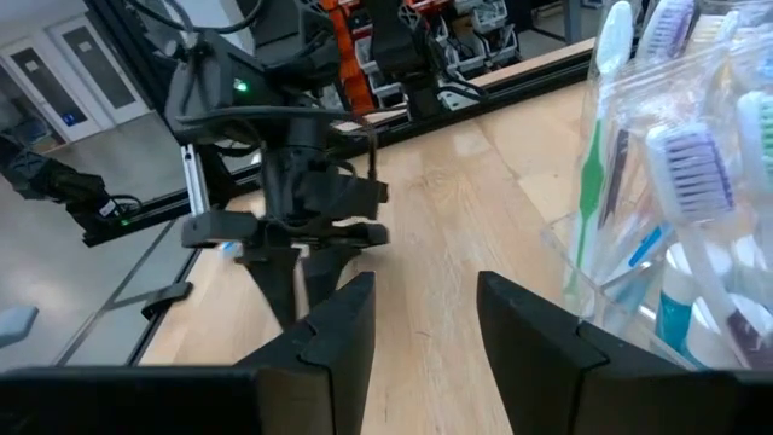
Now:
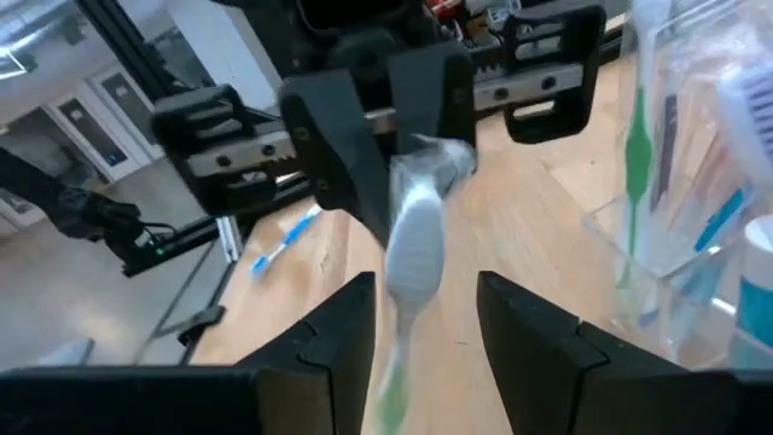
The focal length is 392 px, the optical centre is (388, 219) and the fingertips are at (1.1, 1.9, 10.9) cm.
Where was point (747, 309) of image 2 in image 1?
[662, 319]
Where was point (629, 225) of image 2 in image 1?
[579, 238]
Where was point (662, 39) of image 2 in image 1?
[610, 94]
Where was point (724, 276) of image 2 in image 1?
[650, 288]
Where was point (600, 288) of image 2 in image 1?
[551, 292]
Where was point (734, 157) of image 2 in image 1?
[656, 196]
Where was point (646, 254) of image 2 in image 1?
[591, 265]
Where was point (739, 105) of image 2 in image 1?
[660, 157]
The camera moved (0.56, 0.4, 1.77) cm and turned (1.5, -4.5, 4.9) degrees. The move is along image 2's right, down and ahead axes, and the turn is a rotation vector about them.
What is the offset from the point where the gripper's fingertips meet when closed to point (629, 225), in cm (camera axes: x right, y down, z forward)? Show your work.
Match in image 1: (579, 238)
Lens distortion: small
Corrected for the turn = (579, 238) rotated by (-1.5, 4.5, -4.9) degrees = (620, 231)
Parallax in x = 620 - 629 = -9 px, too small to triangulate
Estimated depth ≈ 20.6 cm
Right of the camera = (x - centre x) * depth / focal length = (629 - 388) * 20.6 / 392 = 12.7 cm
Down from the camera = (y - centre y) * depth / focal length = (225 - 219) * 20.6 / 392 = 0.3 cm
From the fingertips = (right, down, depth) - fingertips = (12.7, 0.3, 20.6) - (1.1, 1.9, 10.9) = (11.6, -1.6, 9.7) cm
If I closed now, would that point be between the fingertips? no
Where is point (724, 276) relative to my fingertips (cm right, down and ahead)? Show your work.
Match in image 1: (650, 288)
Lens distortion: small
Corrected for the turn = (650, 288) rotated by (-1.5, 4.5, -4.9) degrees = (704, 278)
Parallax in x = 704 - 724 = -20 px
Pixels from centre = 704 - 388 = 316 px
Depth = (focal length * move right - pixels from centre * move ahead) / parallax = (392 * 0.56 - 316 * 1.77) / (-20) = (219.52 - 559.32) / (-20) = -339.8 / (-20) = 17.0 cm
Right of the camera ≈ 14.8 cm
Down from the camera ≈ 2.5 cm
From the fingertips = (right, down, depth) - fingertips = (14.8, 2.5, 17.0) - (1.1, 1.9, 10.9) = (13.7, 0.6, 6.1) cm
If I closed now, would that point be between the fingertips? no
